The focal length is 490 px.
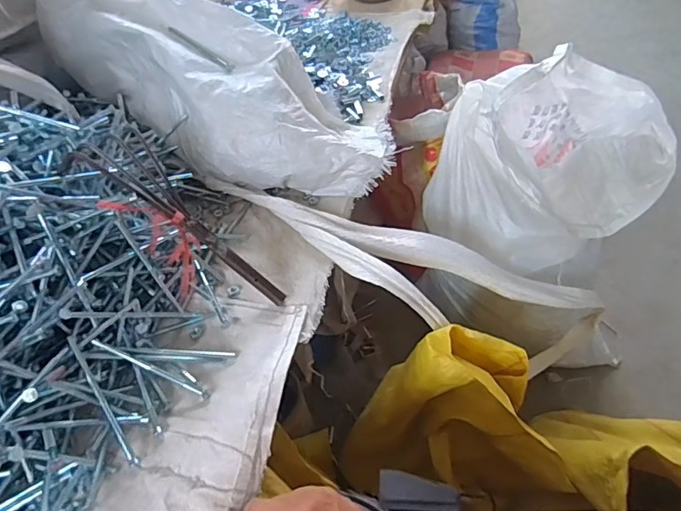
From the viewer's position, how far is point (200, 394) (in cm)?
54.5

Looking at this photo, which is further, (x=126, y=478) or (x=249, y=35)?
(x=249, y=35)

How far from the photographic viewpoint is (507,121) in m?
0.810

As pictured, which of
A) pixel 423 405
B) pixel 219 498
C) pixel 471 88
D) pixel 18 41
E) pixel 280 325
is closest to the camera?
pixel 219 498

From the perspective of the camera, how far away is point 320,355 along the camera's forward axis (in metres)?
1.046

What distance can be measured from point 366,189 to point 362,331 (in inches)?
18.17

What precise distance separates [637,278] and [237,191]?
93.9cm

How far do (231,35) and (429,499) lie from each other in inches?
25.52

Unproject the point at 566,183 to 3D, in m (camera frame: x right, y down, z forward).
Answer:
(0.362, -0.115, 0.735)

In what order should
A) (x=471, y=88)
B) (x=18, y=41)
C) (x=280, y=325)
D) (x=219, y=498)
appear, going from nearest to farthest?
1. (x=219, y=498)
2. (x=280, y=325)
3. (x=471, y=88)
4. (x=18, y=41)

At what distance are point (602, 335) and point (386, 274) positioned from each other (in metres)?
0.648

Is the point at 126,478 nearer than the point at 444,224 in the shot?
Yes

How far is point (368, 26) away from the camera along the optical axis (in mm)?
1029

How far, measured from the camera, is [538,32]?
1.914 metres

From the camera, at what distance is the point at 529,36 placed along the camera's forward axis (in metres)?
1.931

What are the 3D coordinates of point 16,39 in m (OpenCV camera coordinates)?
(-0.535, -0.363, 0.834)

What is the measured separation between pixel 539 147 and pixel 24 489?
0.890 meters

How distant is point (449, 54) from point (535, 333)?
88.5 cm

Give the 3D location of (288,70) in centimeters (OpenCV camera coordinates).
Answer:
(-7.6, -27.8, 71.5)

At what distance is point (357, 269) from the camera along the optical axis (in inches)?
24.70

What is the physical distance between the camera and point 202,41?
0.730 metres

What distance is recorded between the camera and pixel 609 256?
1.125 m

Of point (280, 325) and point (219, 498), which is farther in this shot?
point (280, 325)
